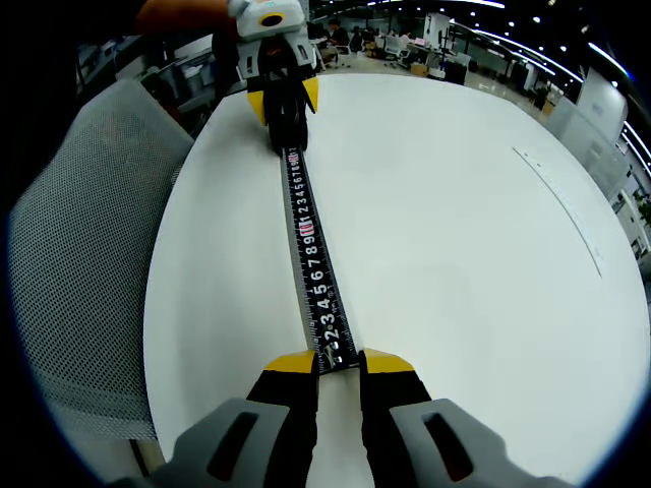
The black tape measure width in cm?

2.5

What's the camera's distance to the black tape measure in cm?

13.2

